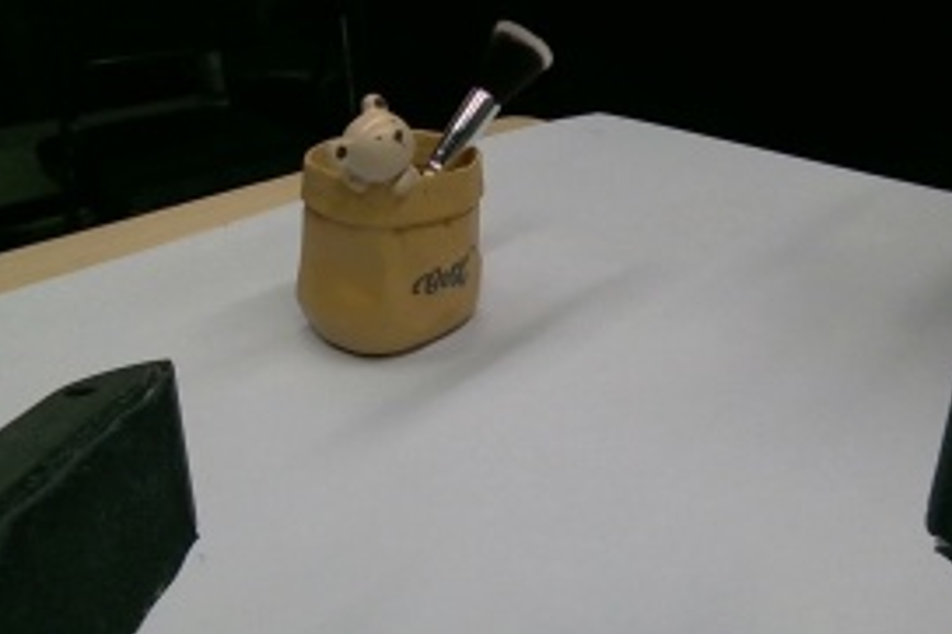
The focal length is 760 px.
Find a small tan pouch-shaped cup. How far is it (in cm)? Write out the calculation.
Position in the image: (390, 257)
Endpoints: (303, 247), (478, 251)
Size in the image = sqrt((478 - 303)^2 + (251 - 247)^2) = 175 px
Real size ≈ 7.4 cm
Distance from the camera = focal length * real size / size in the image = 760 * 7.4 / 175 = 32.1 cm
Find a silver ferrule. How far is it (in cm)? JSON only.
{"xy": [477, 110], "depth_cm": 32.1}
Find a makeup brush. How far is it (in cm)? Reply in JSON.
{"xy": [519, 57], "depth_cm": 30.8}
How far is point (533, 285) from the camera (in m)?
0.397
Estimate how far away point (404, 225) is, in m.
0.301
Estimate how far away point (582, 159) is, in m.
0.593
